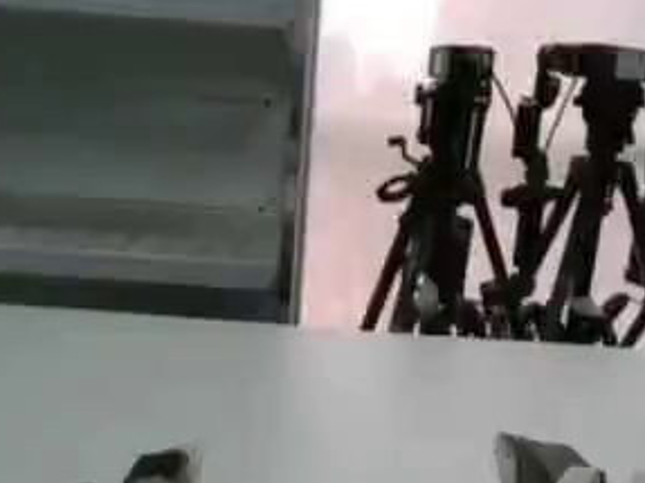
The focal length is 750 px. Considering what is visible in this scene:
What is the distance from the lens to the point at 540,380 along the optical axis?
542mm

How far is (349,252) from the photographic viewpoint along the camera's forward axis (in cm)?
152.4

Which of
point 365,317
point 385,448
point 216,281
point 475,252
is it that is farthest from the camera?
point 365,317

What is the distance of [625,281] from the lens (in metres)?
1.377

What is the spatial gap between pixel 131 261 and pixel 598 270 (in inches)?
32.71

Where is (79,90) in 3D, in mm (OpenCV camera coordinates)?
(-442, -271, 1391)

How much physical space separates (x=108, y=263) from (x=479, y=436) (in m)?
0.757

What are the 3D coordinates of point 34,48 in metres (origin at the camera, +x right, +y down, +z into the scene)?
(-0.517, -0.344, 1.377)

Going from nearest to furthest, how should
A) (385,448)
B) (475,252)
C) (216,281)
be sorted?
1. (385,448)
2. (216,281)
3. (475,252)

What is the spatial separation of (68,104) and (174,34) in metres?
0.233

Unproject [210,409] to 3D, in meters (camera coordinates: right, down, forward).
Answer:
(-0.069, 0.105, 0.455)

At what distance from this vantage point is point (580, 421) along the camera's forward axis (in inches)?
18.83

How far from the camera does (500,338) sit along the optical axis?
1.205 meters

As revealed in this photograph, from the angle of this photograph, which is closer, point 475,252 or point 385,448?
point 385,448

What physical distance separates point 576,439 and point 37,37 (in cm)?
123.9

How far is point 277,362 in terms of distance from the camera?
540mm

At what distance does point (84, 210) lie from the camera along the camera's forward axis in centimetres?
133.5

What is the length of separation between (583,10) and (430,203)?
27.35 inches

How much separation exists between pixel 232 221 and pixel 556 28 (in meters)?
0.815

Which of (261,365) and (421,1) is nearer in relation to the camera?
(261,365)

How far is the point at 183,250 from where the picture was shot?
1117 mm

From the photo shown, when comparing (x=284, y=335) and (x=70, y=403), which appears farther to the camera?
(x=284, y=335)

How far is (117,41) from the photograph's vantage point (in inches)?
54.16
